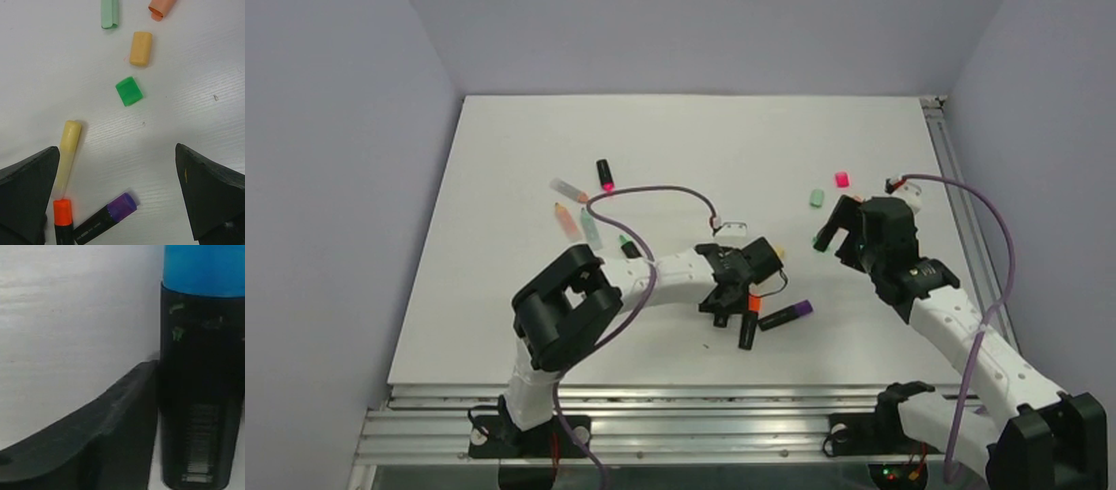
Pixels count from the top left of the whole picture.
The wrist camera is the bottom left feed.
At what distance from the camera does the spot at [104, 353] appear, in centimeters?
~15 centimeters
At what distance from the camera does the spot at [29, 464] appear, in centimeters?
~8 centimeters
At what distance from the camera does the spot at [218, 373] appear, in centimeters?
~13 centimeters
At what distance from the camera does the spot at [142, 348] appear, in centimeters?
~15 centimeters
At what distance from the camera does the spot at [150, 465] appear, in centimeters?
~14 centimeters
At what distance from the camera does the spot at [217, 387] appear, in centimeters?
~13 centimeters
